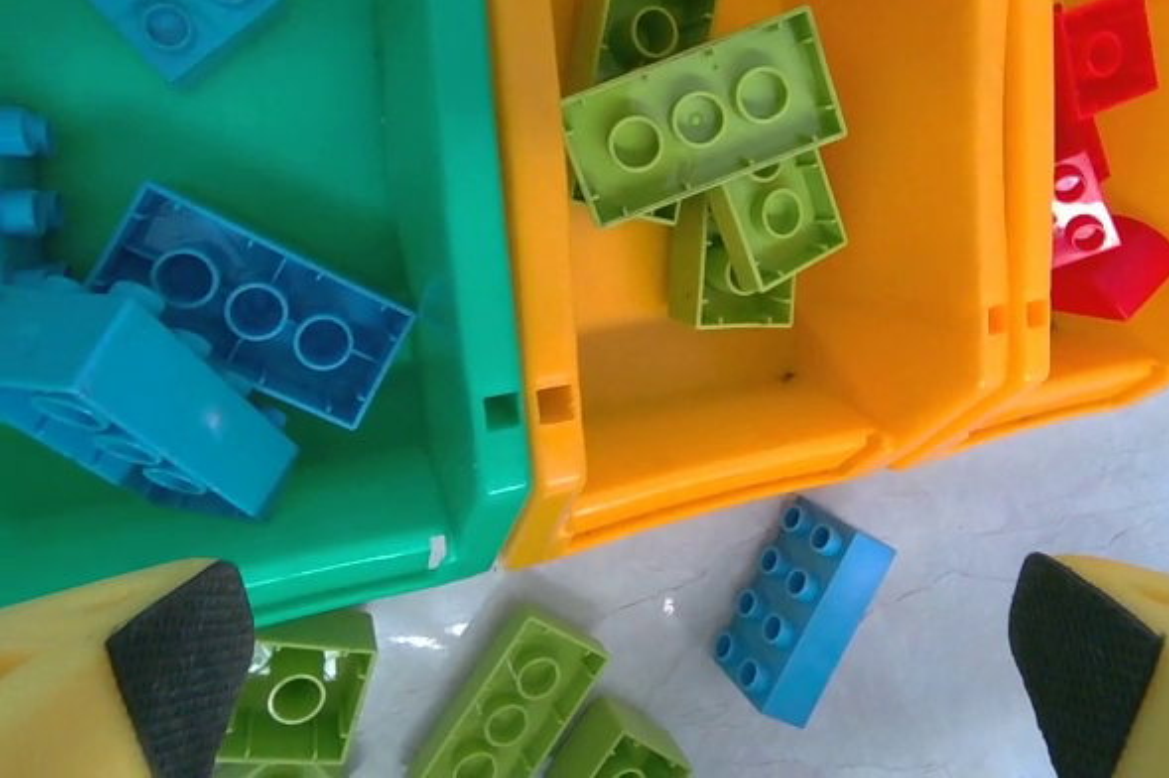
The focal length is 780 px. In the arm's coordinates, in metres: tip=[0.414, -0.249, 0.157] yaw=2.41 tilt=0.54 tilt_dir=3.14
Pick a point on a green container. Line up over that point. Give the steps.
Green container: pixel (451, 145)
Going straight down, the gripper lands at: (503, 464)
Gap right in the image ≈ -0.008 m
Gap up in the image ≈ 0.057 m
Image right, in the arm's axes = (cos(yaw), sin(yaw)) = (cos(2.41), sin(2.41)) = (-0.744, 0.668)
Image up, in the arm's axes = (-sin(yaw), cos(yaw)) = (-0.668, -0.744)
Move = gap right · image right + gap up · image up = -0.008 · (-0.744, 0.668) + 0.057 · (-0.668, -0.744) = (-0.032, -0.048) m
Goal = tip + move = (0.414, -0.249) + (-0.032, -0.048) = (0.382, -0.297) m
Distance to move = √((-0.032)² + (-0.048)²) = 0.058 m
Lined up already (within 0.02 m)? 0.058 ≥ 0.02, so no
